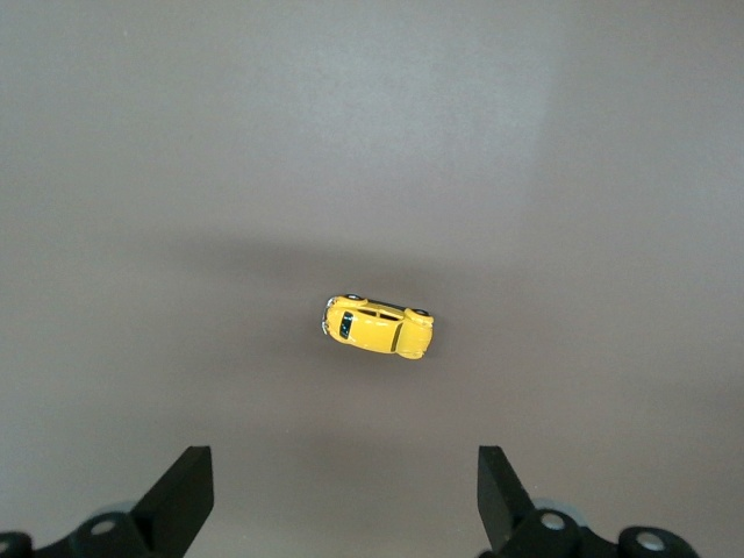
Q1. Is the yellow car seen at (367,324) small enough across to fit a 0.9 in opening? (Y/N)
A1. N

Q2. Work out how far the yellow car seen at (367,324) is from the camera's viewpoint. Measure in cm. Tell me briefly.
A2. From the lens, the yellow car seen at (367,324) is about 42.4 cm away.

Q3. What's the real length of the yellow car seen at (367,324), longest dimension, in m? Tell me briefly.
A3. The physical length of the yellow car seen at (367,324) comes to roughly 0.106 m.

